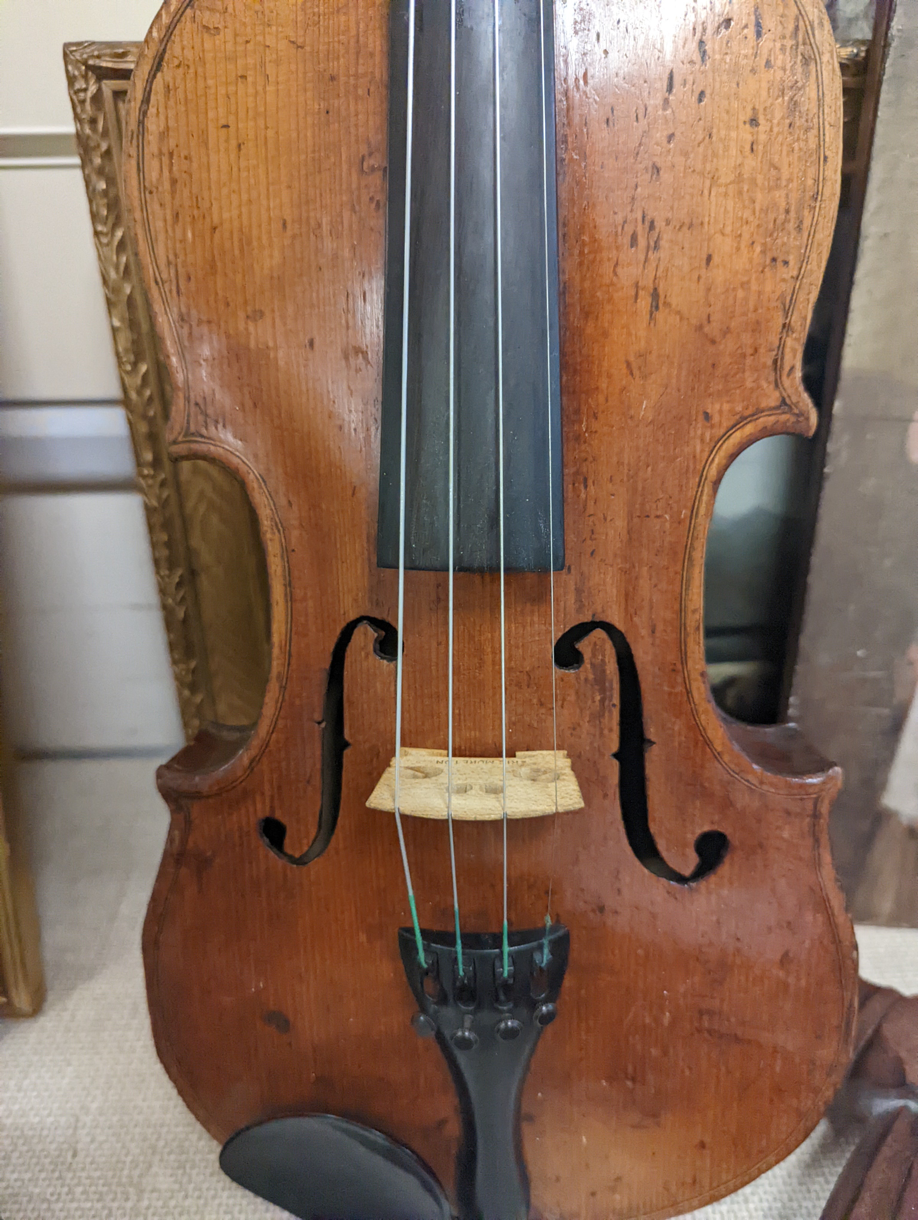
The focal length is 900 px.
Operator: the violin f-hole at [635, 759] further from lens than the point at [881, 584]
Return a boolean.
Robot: false
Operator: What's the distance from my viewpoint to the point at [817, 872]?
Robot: 23.5 centimetres
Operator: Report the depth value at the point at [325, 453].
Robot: 23.1 centimetres
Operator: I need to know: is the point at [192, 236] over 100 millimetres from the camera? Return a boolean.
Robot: true
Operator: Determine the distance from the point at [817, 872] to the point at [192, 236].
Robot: 22.8 centimetres
